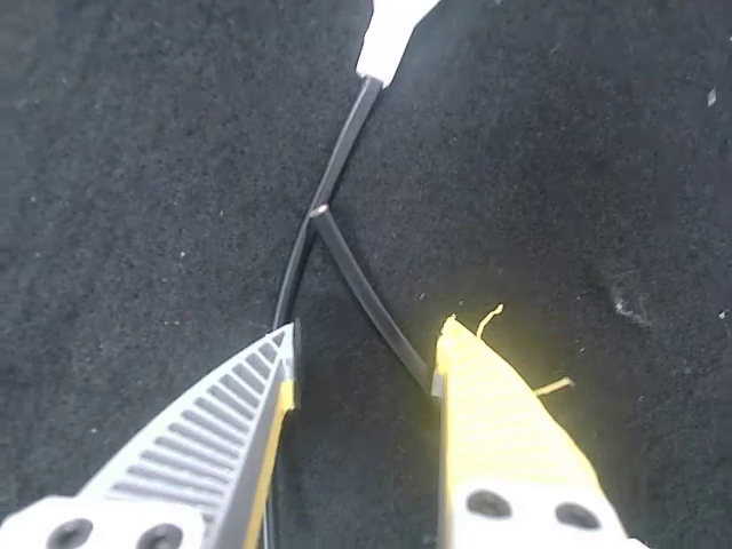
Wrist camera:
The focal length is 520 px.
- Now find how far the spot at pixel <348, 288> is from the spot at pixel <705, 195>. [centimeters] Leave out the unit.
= 11.1
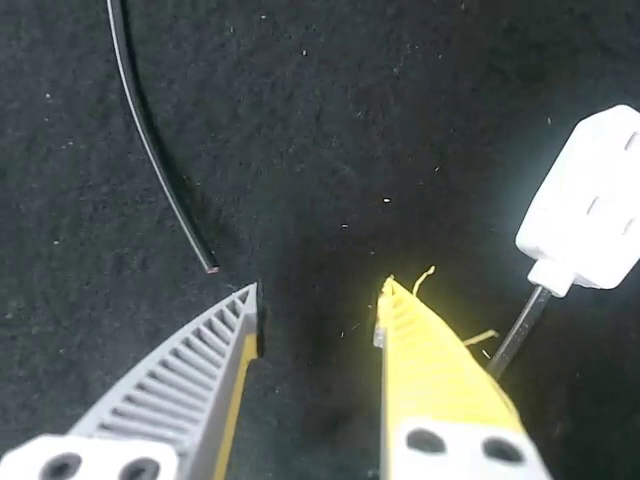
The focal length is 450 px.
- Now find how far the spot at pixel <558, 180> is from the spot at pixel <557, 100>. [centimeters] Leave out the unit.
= 3.0
